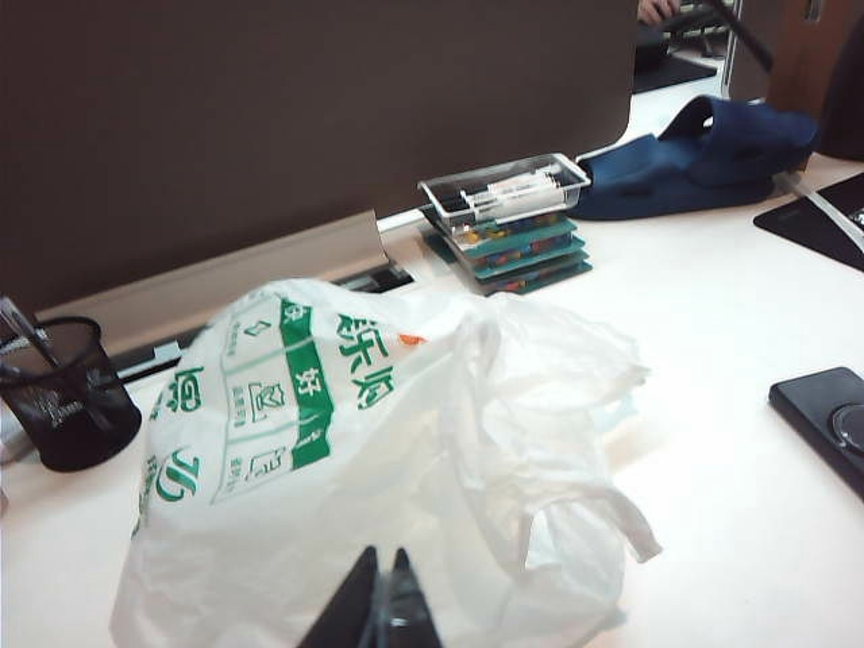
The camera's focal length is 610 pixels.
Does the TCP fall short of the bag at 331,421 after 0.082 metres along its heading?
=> yes
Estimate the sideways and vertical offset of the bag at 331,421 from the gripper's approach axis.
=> Move 53 millimetres left and 127 millimetres down.
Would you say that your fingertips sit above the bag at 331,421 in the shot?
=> No.
